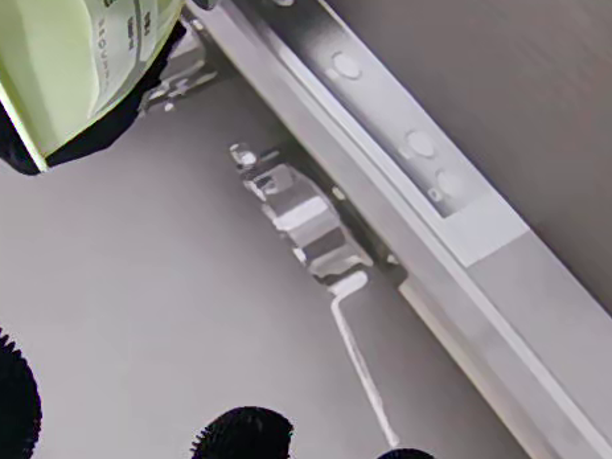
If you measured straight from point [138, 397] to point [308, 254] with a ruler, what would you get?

Roughly 6.2 inches.

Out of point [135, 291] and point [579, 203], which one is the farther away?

point [135, 291]

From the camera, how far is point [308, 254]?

It's 20.8 inches away.

